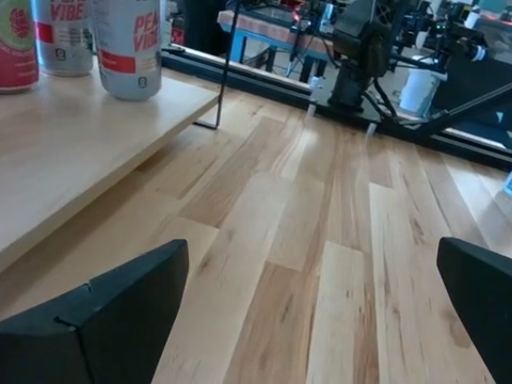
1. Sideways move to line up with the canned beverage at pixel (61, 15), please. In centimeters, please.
22 left
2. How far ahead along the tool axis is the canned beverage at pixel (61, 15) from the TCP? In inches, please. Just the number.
10
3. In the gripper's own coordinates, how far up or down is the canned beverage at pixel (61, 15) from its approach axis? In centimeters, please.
10 up
